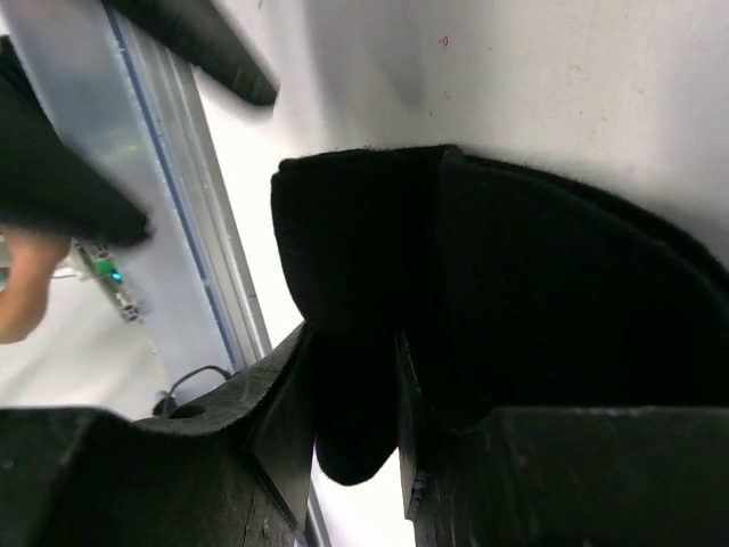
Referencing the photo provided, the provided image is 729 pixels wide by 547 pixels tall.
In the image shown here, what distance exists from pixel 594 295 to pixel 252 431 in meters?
0.071

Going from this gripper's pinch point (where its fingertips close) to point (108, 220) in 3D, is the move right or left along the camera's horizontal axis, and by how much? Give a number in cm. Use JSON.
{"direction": "left", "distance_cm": 5.0}

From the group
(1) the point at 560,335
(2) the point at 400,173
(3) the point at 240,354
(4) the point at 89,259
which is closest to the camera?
(1) the point at 560,335

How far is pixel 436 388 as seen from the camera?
8.8 cm

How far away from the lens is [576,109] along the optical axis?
89mm

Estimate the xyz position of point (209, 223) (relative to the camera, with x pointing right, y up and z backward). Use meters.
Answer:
(-0.103, 0.030, -0.281)

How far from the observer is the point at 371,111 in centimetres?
13.3

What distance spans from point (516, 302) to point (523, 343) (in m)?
0.010

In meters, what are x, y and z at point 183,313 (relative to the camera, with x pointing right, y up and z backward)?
(-0.188, -0.042, -0.443)

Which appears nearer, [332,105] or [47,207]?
[47,207]

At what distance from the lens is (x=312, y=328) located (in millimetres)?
132

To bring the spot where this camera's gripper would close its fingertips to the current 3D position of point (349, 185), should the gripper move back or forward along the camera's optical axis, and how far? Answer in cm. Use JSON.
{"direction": "back", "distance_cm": 2.8}

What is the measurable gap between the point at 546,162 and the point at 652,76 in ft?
0.084

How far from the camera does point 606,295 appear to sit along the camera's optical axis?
90 millimetres

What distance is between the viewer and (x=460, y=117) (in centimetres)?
11.0

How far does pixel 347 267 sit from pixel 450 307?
0.030 meters

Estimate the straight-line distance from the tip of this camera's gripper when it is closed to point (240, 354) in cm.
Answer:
22.9

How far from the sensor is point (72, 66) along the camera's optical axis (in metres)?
0.370

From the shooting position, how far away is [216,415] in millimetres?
72

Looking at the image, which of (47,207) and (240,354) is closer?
(47,207)

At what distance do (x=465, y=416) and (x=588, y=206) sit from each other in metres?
0.047

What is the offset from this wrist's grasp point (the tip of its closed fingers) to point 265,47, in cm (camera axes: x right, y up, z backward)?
(-3.3, 9.9, -1.1)

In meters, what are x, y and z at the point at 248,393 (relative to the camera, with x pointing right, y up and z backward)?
(-0.024, -0.023, -0.086)

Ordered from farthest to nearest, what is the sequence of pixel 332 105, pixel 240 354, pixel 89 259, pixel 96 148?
1. pixel 89 259
2. pixel 96 148
3. pixel 240 354
4. pixel 332 105

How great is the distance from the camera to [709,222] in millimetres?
79

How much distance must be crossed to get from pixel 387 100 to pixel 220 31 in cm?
6.2

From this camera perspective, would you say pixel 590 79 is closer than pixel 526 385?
Yes
